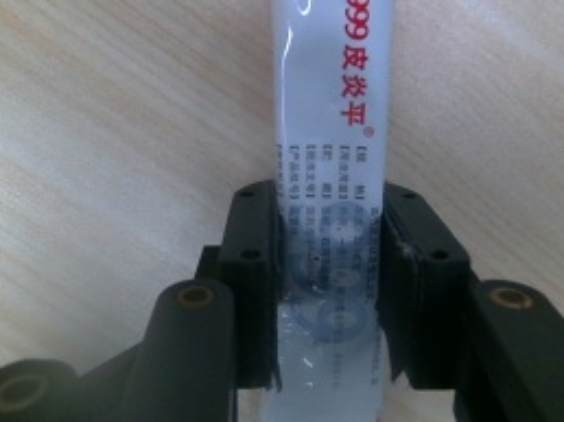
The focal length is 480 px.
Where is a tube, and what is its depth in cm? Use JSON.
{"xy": [333, 127], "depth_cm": 7.6}
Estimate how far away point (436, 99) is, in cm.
9.7
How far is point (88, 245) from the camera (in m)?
0.11
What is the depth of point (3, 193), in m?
0.11
